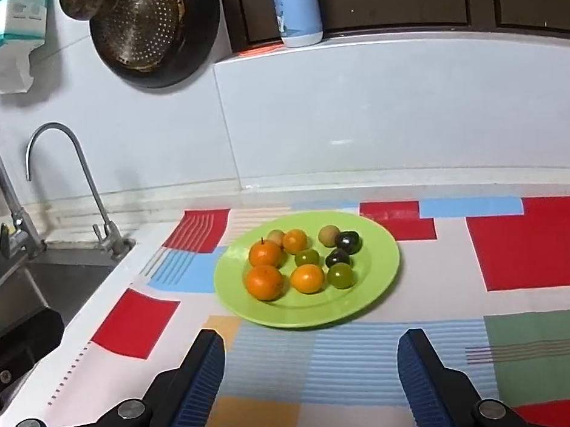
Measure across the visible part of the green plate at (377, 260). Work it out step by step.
True size ≈ 21.7 cm
Opposite edges: (216, 292), (398, 247)
Size in pixels = √((398 - 216)² + (292 - 247)²) = 187 px
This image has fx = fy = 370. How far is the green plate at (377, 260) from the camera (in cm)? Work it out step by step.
Distance from the camera = focal length · true size / size in pixels = 370 · 21.7 / 187 = 42.9 cm
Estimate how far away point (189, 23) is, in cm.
41.4
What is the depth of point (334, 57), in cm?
45.0
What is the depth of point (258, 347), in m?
0.36
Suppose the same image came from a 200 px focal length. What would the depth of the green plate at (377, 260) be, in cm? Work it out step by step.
Distance from the camera = focal length · true size / size in pixels = 200 · 21.7 / 187 = 23.2 cm
